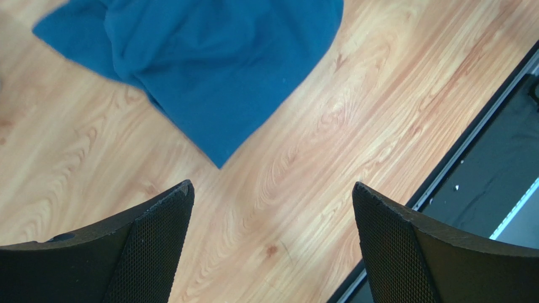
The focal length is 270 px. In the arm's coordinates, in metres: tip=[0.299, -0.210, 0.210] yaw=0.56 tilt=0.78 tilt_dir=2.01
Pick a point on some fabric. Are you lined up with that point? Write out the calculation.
Fabric: pixel (217, 56)
Where the gripper would land if lowered vertically: (254, 153)
Error right in the image ≈ -0.044 m
Error up in the image ≈ 0.118 m
Image right, in the arm's axes = (cos(yaw), sin(yaw)) = (cos(0.56), sin(0.56)) = (0.847, 0.531)
Image up, in the arm's axes = (-sin(yaw), cos(yaw)) = (-0.531, 0.847)
Move = error right · image right + error up · image up = -0.044 · (0.847, 0.531) + 0.118 · (-0.531, 0.847) = (-0.100, 0.077) m
New position = tip + move = (0.299, -0.210) + (-0.100, 0.077) = (0.199, -0.133) m
Length of the move = √((-0.100)² + 0.077²) = 0.126 m
Lined up (within 0.02 m)? 0.126 ≥ 0.02, so no
